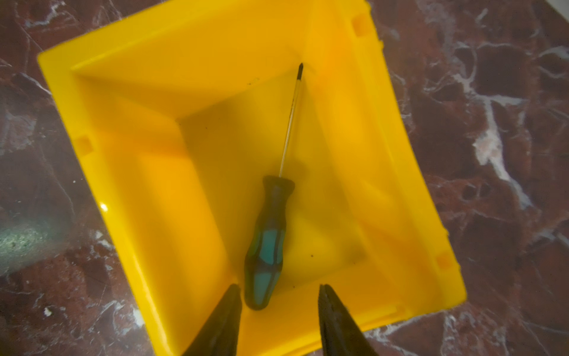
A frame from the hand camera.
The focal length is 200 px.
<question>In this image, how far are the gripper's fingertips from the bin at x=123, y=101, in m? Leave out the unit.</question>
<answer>0.116</answer>
